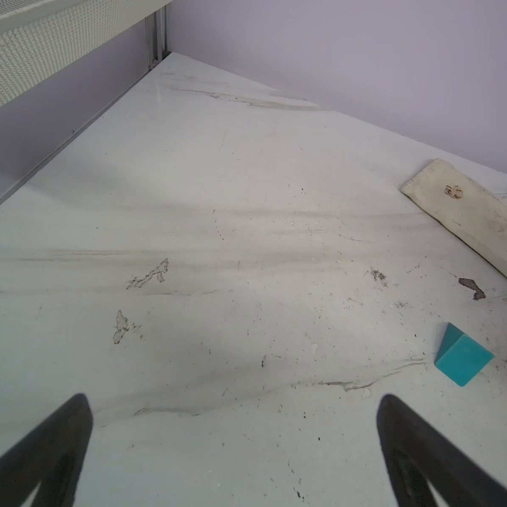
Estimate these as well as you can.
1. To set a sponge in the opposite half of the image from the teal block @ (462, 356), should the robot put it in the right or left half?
left
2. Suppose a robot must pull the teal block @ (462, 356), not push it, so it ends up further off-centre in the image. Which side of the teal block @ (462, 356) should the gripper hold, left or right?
right
